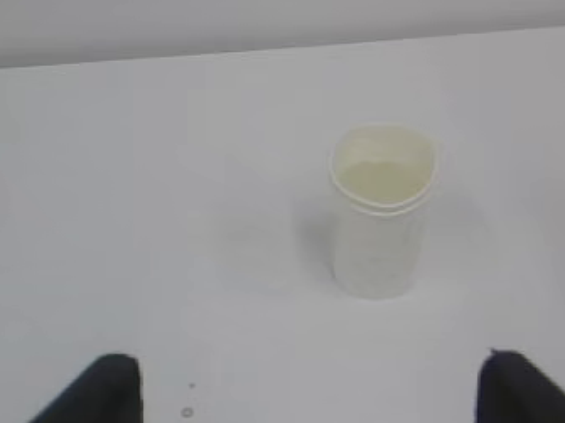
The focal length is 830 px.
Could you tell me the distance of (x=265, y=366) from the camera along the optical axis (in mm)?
480

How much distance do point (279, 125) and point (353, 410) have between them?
0.903ft

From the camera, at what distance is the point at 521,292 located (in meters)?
0.520

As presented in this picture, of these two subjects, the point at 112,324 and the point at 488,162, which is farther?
the point at 488,162

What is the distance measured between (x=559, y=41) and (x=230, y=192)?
14.24 inches

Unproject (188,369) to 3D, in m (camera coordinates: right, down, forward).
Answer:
(-0.054, 0.091, 0.480)

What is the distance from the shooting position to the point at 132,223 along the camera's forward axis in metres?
0.576

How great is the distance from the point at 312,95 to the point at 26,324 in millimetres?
309

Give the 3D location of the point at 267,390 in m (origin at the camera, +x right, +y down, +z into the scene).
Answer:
(-0.008, 0.100, 0.468)

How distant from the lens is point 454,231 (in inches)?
22.21

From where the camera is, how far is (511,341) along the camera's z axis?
491 mm

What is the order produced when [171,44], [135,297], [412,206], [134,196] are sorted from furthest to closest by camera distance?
[171,44], [134,196], [135,297], [412,206]

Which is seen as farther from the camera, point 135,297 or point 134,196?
point 134,196

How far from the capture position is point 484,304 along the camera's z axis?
1.684 feet

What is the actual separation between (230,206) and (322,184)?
7.1 cm

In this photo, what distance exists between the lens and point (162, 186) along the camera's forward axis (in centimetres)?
60.6

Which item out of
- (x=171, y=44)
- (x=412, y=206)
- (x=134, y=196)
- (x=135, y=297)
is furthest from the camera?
(x=171, y=44)

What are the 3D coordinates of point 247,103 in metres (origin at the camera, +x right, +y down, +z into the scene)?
(-0.029, -0.090, 0.688)

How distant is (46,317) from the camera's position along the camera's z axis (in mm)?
511

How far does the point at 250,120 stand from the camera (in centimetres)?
66.9

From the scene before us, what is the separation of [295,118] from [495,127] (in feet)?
0.522

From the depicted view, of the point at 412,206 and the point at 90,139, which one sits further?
the point at 90,139

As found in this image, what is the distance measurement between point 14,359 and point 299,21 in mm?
420
